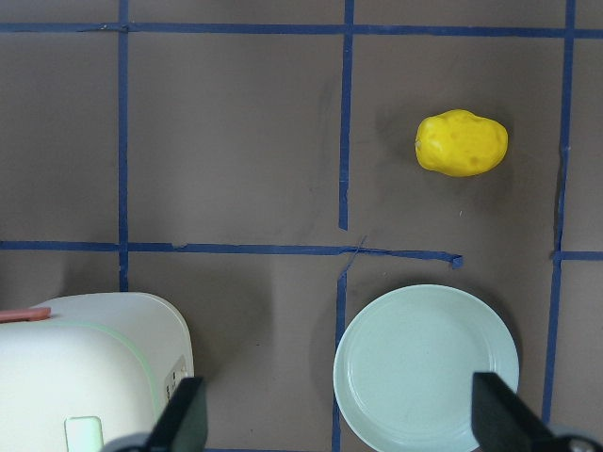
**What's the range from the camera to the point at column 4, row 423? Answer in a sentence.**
From where the picture was taken, the point at column 4, row 423 is about 31.3 centimeters away.

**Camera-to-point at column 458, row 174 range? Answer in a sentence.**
The camera sees the point at column 458, row 174 at a depth of 44.6 centimeters.

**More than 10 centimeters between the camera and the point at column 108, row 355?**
yep

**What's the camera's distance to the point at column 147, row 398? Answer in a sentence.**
From where the picture was taken, the point at column 147, row 398 is about 33.6 centimeters away.

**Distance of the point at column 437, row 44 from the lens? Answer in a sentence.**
Along the camera's viewing axis, the point at column 437, row 44 is 46.9 centimeters out.

